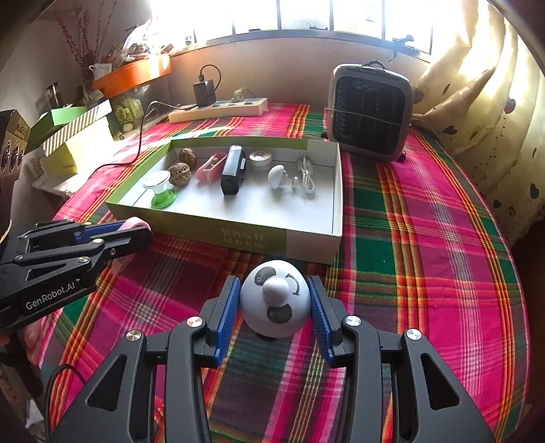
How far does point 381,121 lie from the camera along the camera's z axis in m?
0.218

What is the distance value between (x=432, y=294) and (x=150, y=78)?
0.751 meters

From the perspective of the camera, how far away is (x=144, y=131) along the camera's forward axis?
18.47 inches

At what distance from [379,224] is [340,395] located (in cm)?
15.4

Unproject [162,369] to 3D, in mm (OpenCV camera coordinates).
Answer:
(-76, 99, 108)

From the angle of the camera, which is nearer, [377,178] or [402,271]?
[402,271]

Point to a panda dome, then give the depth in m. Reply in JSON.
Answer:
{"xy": [276, 300], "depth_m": 0.100}

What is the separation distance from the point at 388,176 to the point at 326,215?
0.125 m

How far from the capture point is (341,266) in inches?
6.27

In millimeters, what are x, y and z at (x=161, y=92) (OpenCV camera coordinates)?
(-360, -447, 514)

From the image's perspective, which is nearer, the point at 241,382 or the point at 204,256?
the point at 241,382

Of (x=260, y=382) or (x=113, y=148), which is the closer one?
(x=260, y=382)

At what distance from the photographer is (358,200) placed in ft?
0.694

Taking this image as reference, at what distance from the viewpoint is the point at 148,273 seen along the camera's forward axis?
0.163 m

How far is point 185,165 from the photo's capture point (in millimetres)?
236

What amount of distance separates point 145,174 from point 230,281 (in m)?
0.216

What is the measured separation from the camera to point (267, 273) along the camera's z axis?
11.4cm

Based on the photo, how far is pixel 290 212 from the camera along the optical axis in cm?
20.1
